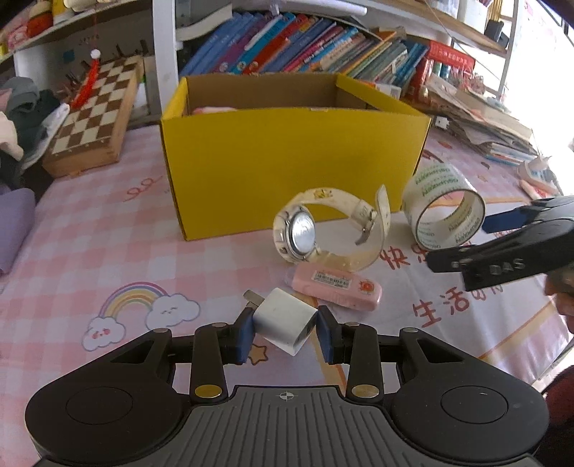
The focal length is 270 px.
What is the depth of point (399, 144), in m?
0.22
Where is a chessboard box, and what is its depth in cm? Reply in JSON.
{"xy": [95, 119], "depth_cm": 31.7}
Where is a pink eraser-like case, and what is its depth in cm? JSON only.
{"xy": [335, 286], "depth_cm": 19.1}
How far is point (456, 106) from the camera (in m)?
0.44
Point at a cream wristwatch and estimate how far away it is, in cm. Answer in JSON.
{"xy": [323, 230], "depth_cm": 25.9}
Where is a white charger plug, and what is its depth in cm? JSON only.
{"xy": [285, 323], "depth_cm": 13.0}
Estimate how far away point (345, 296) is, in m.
0.19
